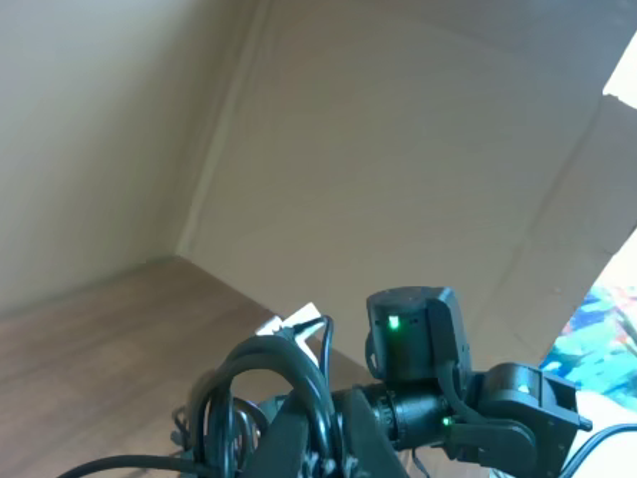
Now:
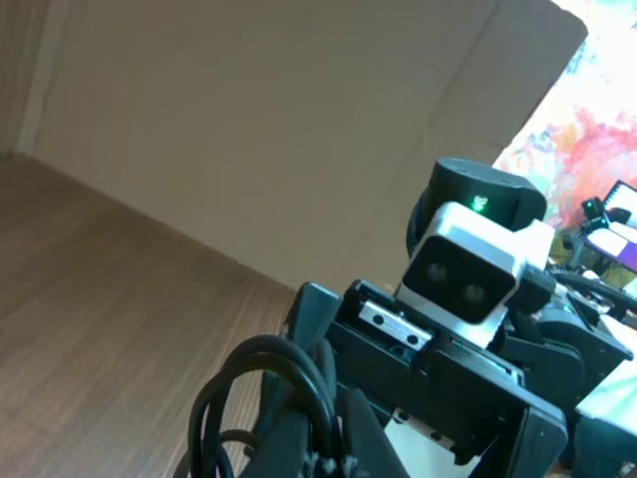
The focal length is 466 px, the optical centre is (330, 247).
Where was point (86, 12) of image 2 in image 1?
[238, 148]
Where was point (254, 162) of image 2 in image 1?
[364, 266]
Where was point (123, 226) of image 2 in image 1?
[251, 319]
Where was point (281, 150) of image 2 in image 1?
[388, 256]
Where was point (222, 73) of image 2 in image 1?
[339, 191]
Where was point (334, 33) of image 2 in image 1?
[436, 154]
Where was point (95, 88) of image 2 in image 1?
[239, 204]
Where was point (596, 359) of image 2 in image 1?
moved
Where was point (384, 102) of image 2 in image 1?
[484, 212]
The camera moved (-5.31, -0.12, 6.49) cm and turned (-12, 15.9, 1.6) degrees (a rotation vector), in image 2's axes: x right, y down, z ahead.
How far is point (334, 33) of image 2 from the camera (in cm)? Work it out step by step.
Same point in image 1: (436, 154)
Lens distortion: small
With the camera's turn undone = (436, 154) rotated by (12, -15.9, -1.6) degrees = (303, 48)
Disparity in x = 303 - 334 = -31 px
Pixels from centre = 303 - 330 = -27 px
Depth = (focal length · move right - pixels from centre · move ahead) / disparity = (466 · (-5.31) - (-27) · 6.49) / (-31) = (-2474.46 - (-175.23)) / (-31) = -2299.23 / (-31) = 74.2 cm
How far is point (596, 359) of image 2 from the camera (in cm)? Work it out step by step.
Same point in image 1: it moved, so can't triangulate
Depth by eye ≈ 28.8 cm
